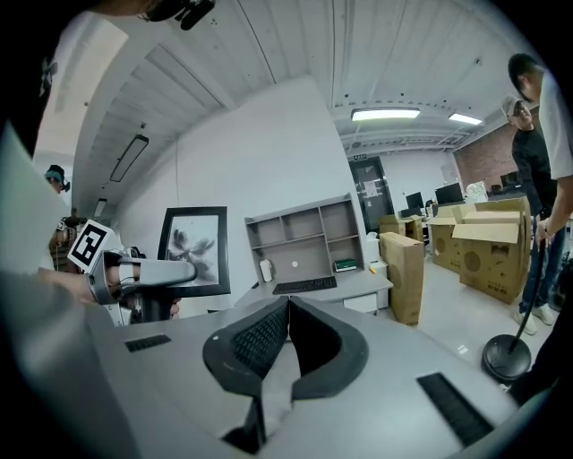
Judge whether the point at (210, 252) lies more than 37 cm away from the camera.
No
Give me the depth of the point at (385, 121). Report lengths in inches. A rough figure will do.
77 in
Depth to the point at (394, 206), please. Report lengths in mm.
3230 mm
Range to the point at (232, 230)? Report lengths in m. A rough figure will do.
1.30 m
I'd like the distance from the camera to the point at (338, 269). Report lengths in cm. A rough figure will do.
103 cm
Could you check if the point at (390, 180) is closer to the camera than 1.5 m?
No
